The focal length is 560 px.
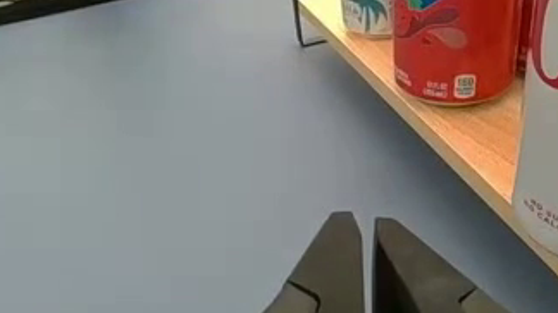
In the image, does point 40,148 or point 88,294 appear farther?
point 40,148

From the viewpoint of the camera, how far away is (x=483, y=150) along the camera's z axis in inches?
9.78

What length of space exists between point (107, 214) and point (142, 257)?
0.05 m

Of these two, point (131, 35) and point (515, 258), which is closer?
point (515, 258)

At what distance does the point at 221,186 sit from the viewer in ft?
1.07

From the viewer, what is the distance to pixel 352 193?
0.978ft

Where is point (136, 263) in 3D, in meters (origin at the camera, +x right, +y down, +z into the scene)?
(-0.069, 0.053, 0.281)

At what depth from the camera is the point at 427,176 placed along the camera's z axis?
30.0 cm

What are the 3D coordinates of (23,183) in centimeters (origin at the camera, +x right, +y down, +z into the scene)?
(-16.2, 1.7, 36.6)

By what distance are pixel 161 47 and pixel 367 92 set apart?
217 millimetres

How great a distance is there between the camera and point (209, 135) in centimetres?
37.8

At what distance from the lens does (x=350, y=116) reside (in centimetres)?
36.8

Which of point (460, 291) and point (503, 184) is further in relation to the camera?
point (503, 184)

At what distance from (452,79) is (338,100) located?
11.7 centimetres

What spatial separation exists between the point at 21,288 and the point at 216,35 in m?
0.31

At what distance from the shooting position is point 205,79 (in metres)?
0.45

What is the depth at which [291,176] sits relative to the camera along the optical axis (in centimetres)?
32.1

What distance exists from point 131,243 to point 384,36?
21.3 centimetres

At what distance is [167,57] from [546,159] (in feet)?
1.24

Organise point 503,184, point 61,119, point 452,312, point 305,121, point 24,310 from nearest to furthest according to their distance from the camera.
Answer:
point 452,312
point 503,184
point 24,310
point 305,121
point 61,119

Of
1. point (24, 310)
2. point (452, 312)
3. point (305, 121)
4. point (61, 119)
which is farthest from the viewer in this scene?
point (61, 119)

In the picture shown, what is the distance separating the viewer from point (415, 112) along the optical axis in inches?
11.22

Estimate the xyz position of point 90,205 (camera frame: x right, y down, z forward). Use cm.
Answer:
(-10.9, 2.8, 33.1)
